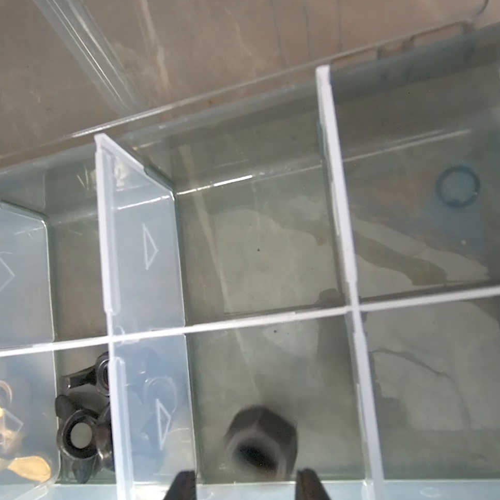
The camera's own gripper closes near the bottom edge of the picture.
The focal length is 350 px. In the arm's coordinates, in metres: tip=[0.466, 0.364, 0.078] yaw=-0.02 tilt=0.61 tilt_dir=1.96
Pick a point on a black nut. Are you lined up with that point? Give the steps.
Black nut: at (261, 436)
Going straight down, the gripper lands at: (274, 434)
Gap right in the image ≈ -0.005 m
Gap up in the image ≈ 0.000 m
Image right, in the arm's axes = (cos(yaw), sin(yaw)) = (cos(-0.02), sin(-0.02)) = (1.000, -0.020)
Image up, in the arm's axes = (-sin(yaw), cos(yaw)) = (0.020, 1.000)
Move = gap right * image right + gap up * image up = -0.005 * (1.000, -0.020) + 0.000 * (0.020, 1.000) = (-0.005, 0.000) m
New position = tip + move = (0.466, 0.364) + (-0.005, 0.000) = (0.461, 0.364) m
Distance to move = sqrt((-0.005)^2 + 0.000^2) = 0.005 m
Lined up (within 0.02 m)? 0.005 < 0.02, so yes
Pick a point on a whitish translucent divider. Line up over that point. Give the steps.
Whitish translucent divider: at (375, 497)
Going straight down, the gripper lands at: (274, 434)
Gap right in the image ≈ 0.035 m
Gap up in the image ≈ 0.002 m
Image right, in the arm's axes = (cos(yaw), sin(yaw)) = (cos(-0.02), sin(-0.02)) = (1.000, -0.020)
Image up, in the arm's axes = (-sin(yaw), cos(yaw)) = (0.020, 1.000)
Move = gap right * image right + gap up * image up = 0.035 * (1.000, -0.020) + 0.002 * (0.020, 1.000) = (0.035, 0.001) m
New position = tip + move = (0.466, 0.364) + (0.035, 0.001) = (0.501, 0.365) m
Distance to move = sqrt(0.035^2 + 0.001^2) = 0.035 m
Lined up before moving (within 0.02 m)? 0.035 >= 0.02, so no
